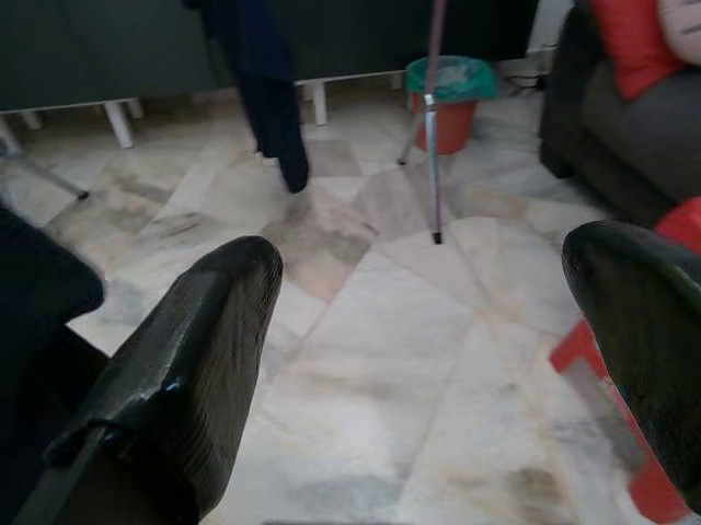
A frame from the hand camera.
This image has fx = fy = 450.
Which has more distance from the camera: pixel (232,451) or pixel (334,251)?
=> Pixel (334,251)
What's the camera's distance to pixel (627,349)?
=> 80 mm
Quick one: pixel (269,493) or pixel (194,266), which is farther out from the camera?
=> Pixel (269,493)
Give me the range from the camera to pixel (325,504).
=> 753 mm
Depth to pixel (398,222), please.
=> 1247 mm
